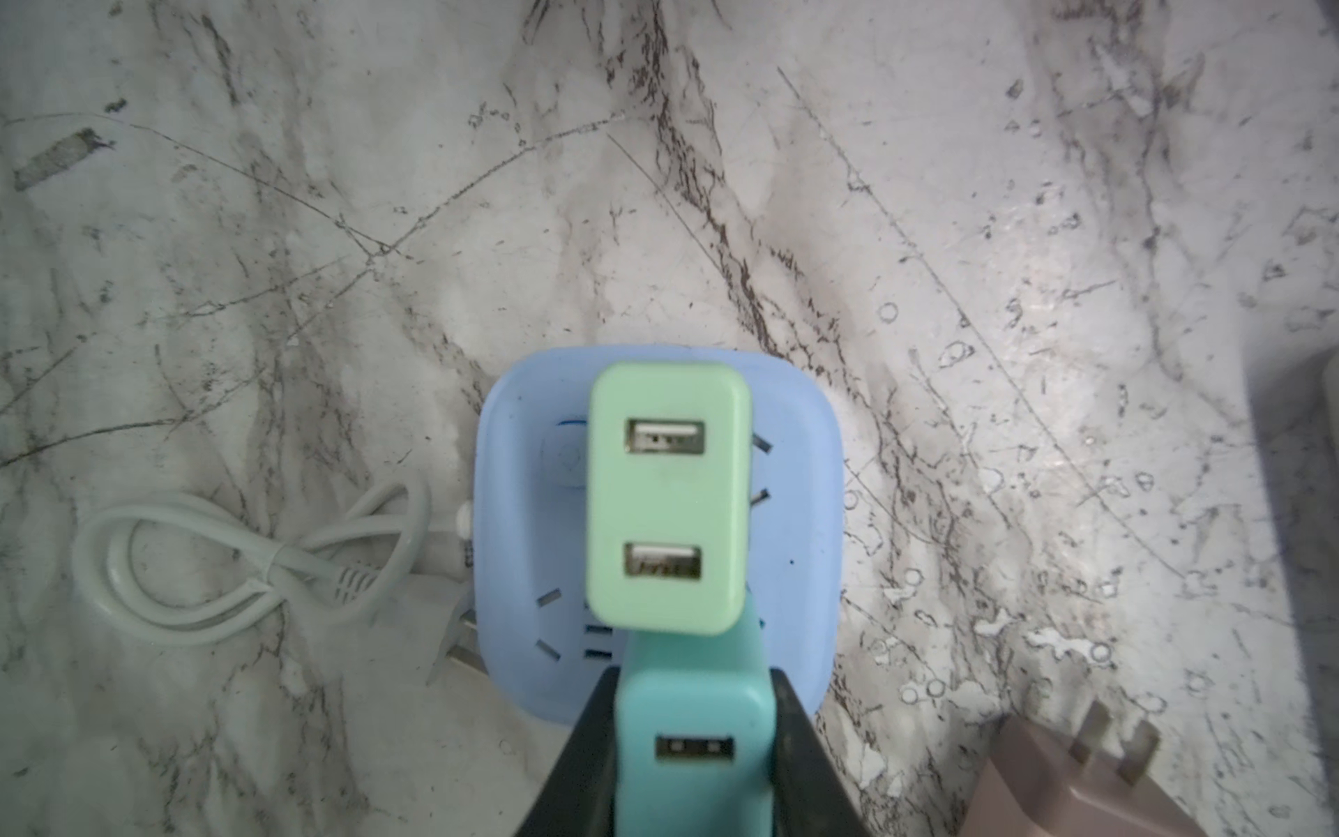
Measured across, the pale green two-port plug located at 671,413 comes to 25 mm.
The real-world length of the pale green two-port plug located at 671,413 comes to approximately 39 mm.
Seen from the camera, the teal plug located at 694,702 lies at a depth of 73 mm.
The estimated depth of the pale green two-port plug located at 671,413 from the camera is 71 mm.
